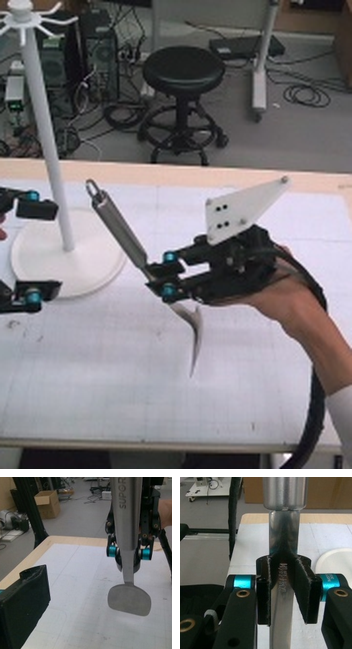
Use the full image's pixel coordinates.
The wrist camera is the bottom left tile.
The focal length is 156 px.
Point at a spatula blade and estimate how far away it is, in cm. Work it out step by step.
Location: (130, 599)
Edge pixels: (108, 592), (151, 602)
Span in the image = √((151 − 108)² + (602 − 592)²) = 44 px
Real span ≈ 8.6 cm
Depth = focal length × real span ÷ span in the image = 156 × 8.6 ÷ 44 = 30.5 cm
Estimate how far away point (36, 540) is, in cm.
148.1
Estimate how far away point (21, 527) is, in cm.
213.2
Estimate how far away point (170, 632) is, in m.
0.363
